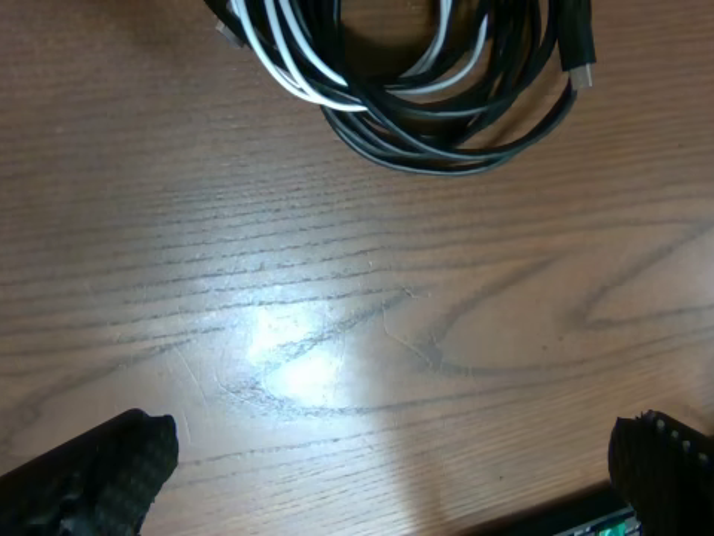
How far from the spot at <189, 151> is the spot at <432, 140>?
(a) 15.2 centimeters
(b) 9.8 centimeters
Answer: (b) 9.8 centimeters
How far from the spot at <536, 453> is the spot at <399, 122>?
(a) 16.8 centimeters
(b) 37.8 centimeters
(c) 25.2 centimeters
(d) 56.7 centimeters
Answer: (c) 25.2 centimeters
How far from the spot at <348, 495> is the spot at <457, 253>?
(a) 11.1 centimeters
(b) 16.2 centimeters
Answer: (b) 16.2 centimeters
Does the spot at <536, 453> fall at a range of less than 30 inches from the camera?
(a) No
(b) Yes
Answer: (b) Yes
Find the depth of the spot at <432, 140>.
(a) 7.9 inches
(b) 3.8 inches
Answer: (a) 7.9 inches
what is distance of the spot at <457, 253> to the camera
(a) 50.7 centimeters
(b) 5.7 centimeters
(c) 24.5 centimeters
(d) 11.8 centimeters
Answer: (c) 24.5 centimeters
